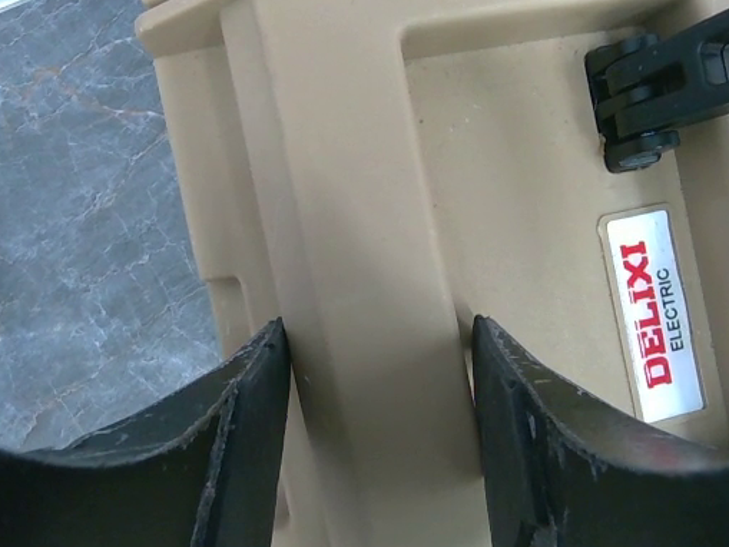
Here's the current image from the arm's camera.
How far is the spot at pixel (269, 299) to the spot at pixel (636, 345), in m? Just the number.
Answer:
0.105
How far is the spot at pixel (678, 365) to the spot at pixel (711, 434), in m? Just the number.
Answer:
0.024
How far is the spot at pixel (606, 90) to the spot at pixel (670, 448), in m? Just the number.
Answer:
0.117
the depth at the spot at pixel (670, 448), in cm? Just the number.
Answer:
6.6
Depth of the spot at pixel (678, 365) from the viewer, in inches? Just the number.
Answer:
6.4
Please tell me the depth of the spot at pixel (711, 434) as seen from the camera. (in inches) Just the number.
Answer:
6.4
